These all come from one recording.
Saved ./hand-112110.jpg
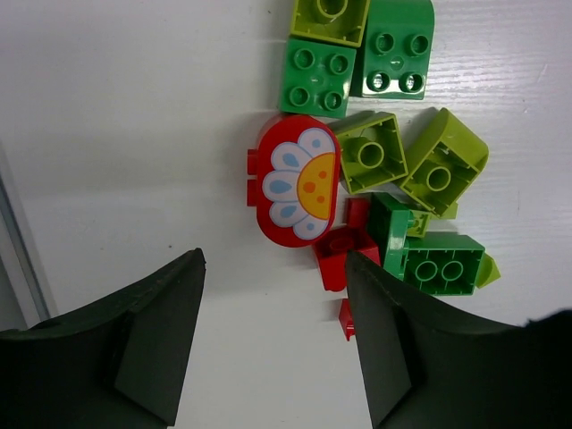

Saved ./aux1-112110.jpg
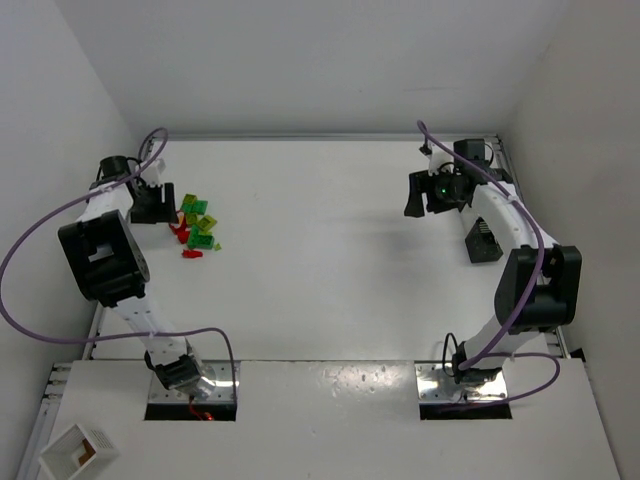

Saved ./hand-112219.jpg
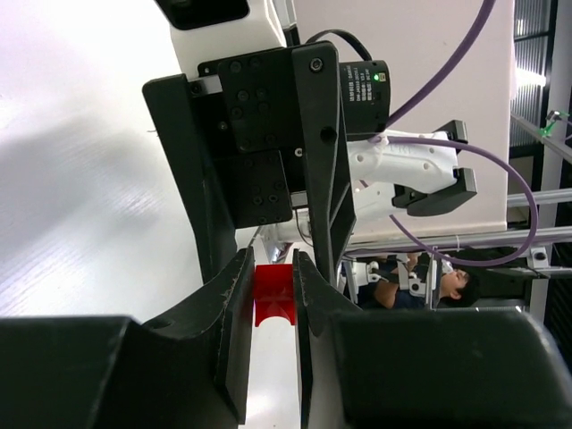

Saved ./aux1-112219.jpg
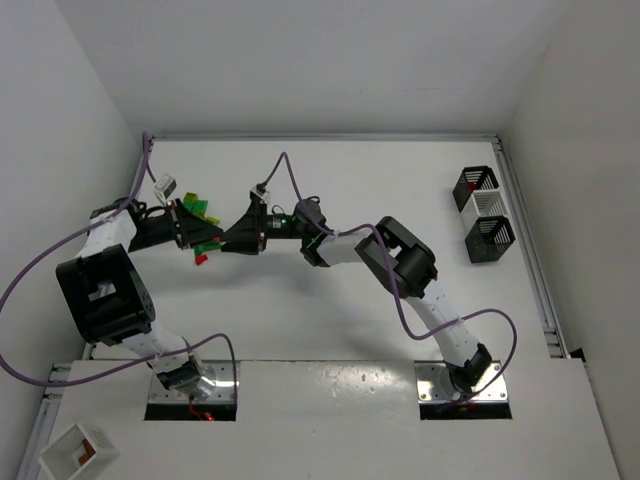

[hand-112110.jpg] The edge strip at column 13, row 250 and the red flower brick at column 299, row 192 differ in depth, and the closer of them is the red flower brick.
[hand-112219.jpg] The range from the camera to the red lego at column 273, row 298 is 139mm.
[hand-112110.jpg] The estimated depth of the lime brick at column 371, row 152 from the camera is 177mm.
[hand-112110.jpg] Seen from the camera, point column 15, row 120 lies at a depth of 170mm.
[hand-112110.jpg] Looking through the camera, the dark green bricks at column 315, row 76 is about 159mm away.
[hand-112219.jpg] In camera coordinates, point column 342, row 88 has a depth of 261mm.
